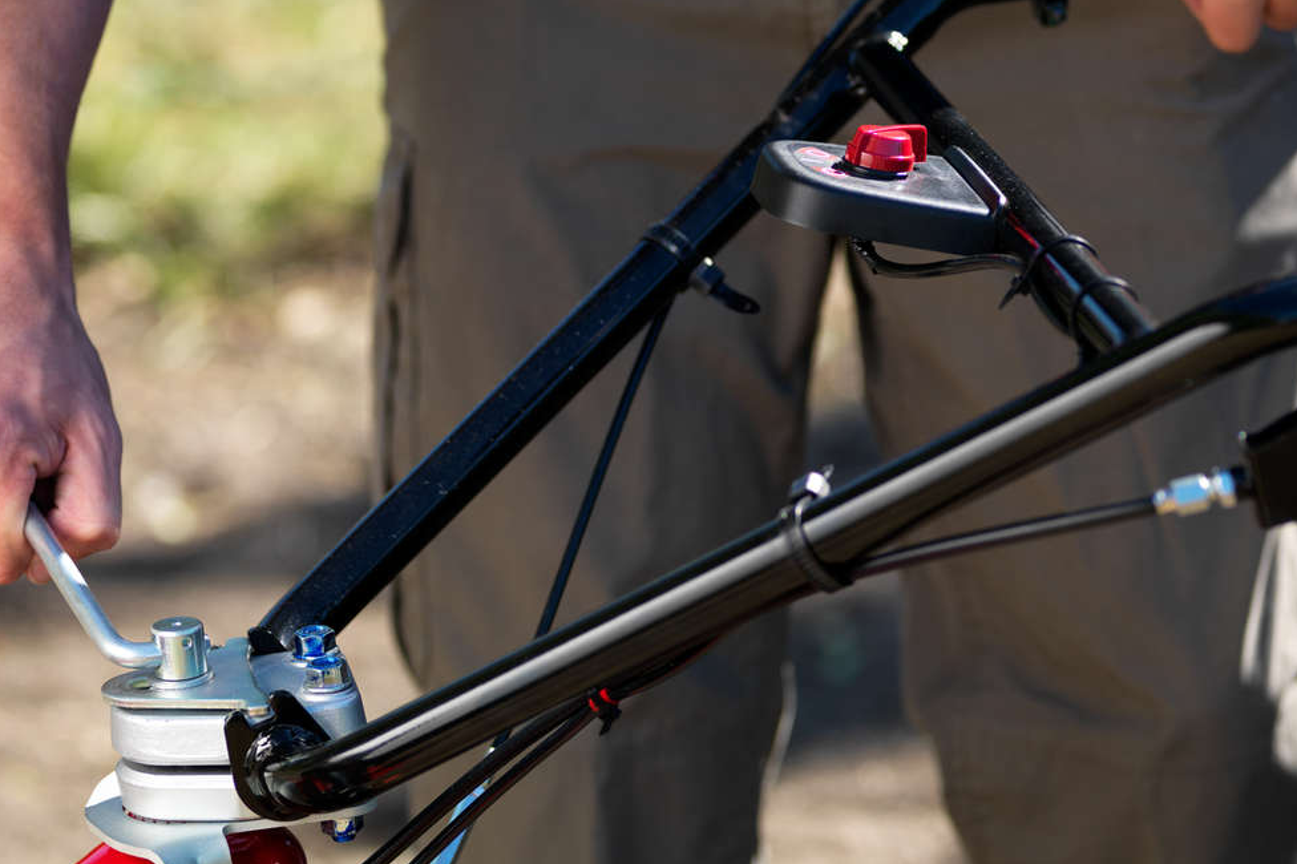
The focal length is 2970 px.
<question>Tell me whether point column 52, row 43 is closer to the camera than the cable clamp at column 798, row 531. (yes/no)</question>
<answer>No.</answer>
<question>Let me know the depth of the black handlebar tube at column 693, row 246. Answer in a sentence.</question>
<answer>The camera is 4.1 ft from the black handlebar tube at column 693, row 246.</answer>
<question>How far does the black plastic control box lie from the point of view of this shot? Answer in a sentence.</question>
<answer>I'd say 3.4 ft.</answer>
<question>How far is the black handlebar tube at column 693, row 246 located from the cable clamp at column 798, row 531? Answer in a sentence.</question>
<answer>It comes to 0.8 ft.</answer>
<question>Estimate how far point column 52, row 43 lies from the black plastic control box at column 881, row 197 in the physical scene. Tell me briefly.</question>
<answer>Roughly 1.4 ft.</answer>
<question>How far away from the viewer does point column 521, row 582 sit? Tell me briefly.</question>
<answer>Estimated at 5.0 ft.</answer>
